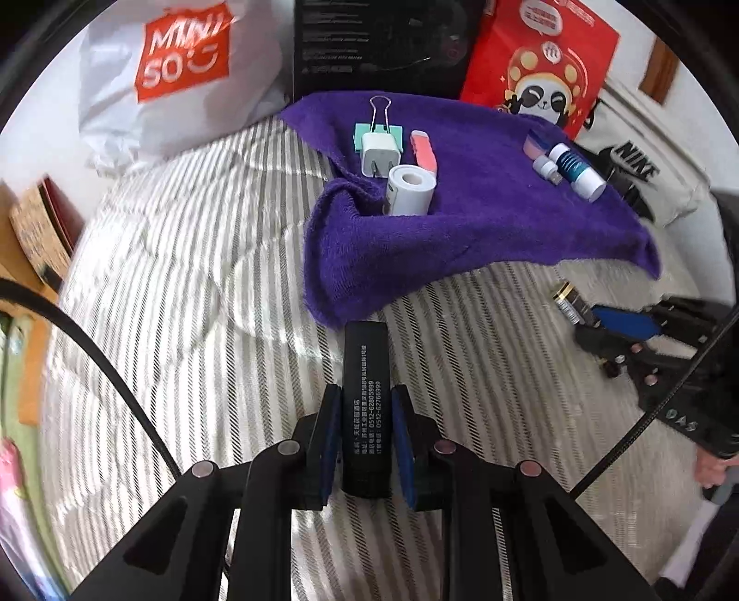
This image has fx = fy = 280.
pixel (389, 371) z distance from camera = 0.122 m
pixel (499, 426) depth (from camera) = 0.124 m
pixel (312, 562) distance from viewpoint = 0.089 m
